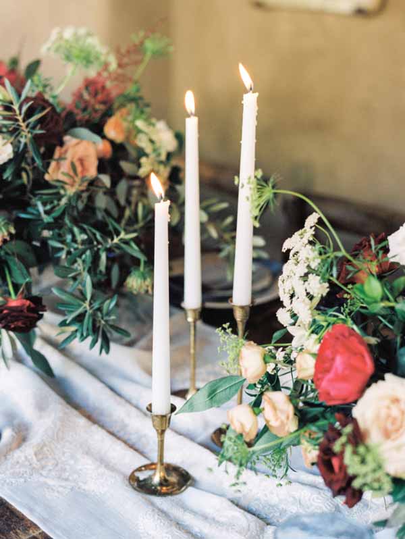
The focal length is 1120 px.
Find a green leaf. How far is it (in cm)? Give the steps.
Pixel: (213, 394)
Opposite edges: (177, 413), (244, 378)
Apparent span = √((244 − 177)² + (413 − 378)²) = 76 px
Actual span ≈ 7.9 cm
Distance = focal length × actual span ÷ apparent span = 1120 × 7.9 ÷ 76 = 116.4 cm
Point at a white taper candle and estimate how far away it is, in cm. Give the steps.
Pixel: (244, 197)
Opposite edges: (242, 65), (242, 304)
Apparent span = 304 − 65 = 239 px
Actual span ≈ 28.4 cm
Distance = focal length × actual span ÷ apparent span = 1120 × 28.4 ÷ 239 = 133.1 cm
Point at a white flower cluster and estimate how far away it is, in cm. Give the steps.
Pixel: (301, 284)
Opposite edges: (297, 348), (312, 214)
Apparent span = √((312 − 297)² + (348 − 214)²) = 135 px
Actual span ≈ 13.8 cm
Distance = focal length × actual span ÷ apparent span = 1120 × 13.8 ÷ 135 = 114.5 cm
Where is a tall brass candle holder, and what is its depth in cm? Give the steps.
Pixel: (241, 331)
Opposite edges: (219, 446), (244, 306)
Apparent span = √((244 − 219)² + (446 − 306)²) = 142 px
Actual span ≈ 17.7 cm
Distance = focal length × actual span ÷ apparent span = 1120 × 17.7 ÷ 142 = 139.6 cm
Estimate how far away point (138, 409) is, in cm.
150.1
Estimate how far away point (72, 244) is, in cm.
156.1
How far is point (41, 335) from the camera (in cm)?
166.0
